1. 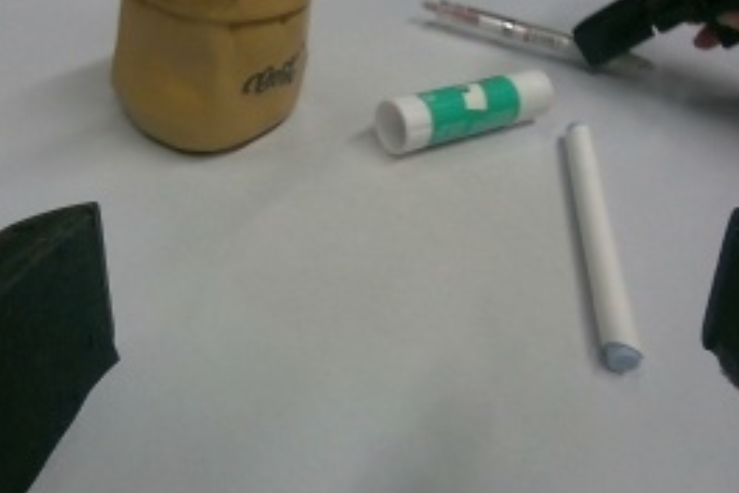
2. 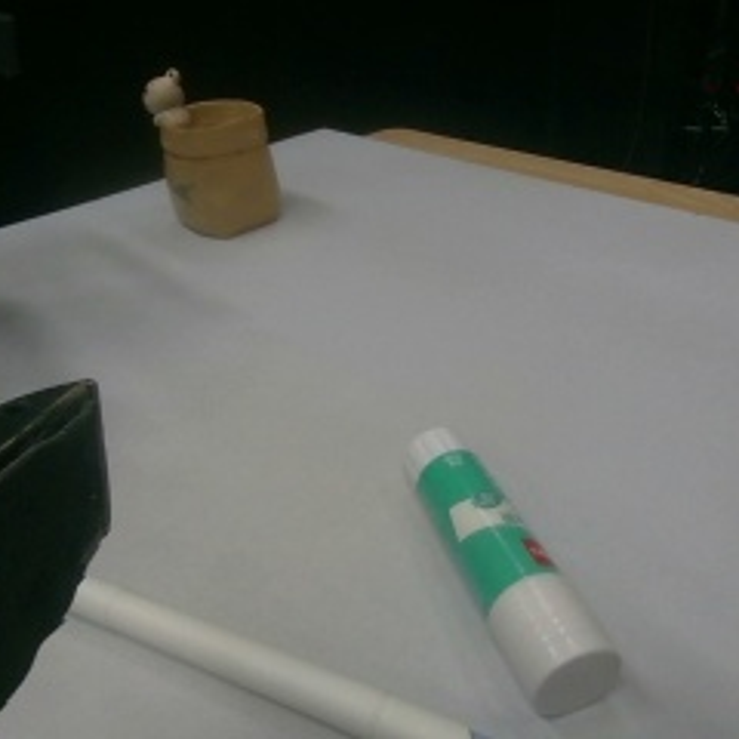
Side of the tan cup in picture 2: left.
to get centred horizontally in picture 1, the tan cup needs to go right.
